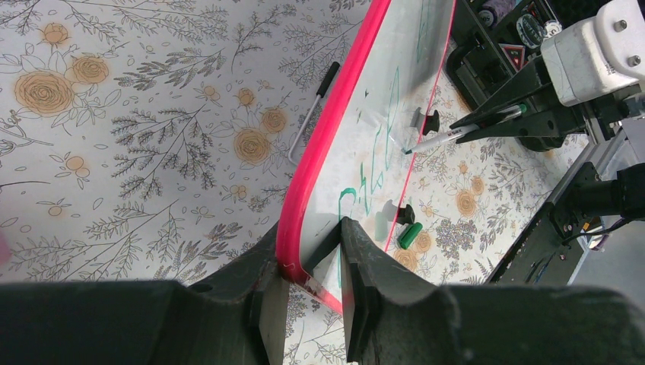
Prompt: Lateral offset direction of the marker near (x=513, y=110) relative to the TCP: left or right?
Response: Right

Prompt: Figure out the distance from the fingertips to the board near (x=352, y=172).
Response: About 30 millimeters

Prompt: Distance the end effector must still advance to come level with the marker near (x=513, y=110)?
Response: About 157 millimeters

